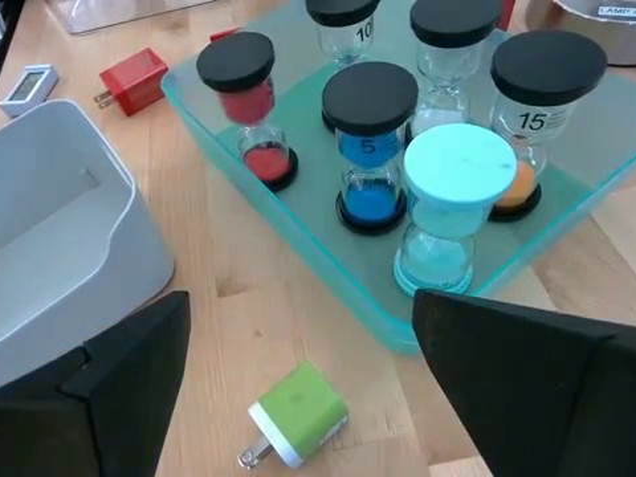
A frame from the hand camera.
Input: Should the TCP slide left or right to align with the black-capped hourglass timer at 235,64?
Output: left
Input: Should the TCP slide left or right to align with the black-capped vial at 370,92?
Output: right
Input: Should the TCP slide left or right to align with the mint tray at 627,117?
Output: right
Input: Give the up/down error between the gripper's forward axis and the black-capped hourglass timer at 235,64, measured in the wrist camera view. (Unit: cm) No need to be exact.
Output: 6 up
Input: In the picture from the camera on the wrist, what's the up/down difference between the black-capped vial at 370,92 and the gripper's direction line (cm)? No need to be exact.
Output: 5 up
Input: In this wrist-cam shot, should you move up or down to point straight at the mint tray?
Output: up
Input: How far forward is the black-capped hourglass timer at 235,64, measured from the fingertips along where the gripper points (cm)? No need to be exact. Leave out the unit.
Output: 17
